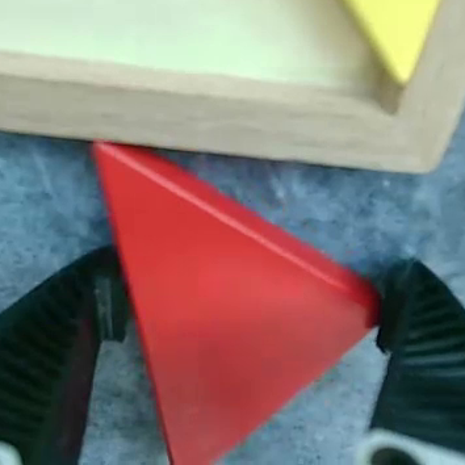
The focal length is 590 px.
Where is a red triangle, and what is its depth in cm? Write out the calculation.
Location: (248, 314)
Opposite edges: (134, 308), (328, 259)
Size in the image = sqrt((328 - 134)^2 + (308 - 259)^2) = 200 px
Actual size: about 3.7 cm
Depth = focal length * actual size / size in the image = 590 * 3.7 / 200 = 10.9 cm
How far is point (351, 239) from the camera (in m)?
0.114
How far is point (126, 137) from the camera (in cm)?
9.5
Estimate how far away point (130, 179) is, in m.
0.096
